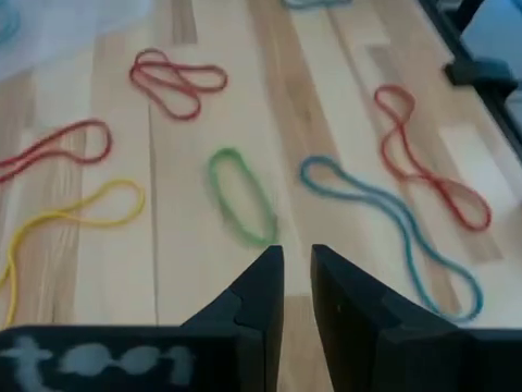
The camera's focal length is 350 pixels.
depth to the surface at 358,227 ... 22.9 cm
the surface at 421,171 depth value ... 25.5 cm
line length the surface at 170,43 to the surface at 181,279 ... 21.1 cm
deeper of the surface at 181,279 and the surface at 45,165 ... the surface at 45,165
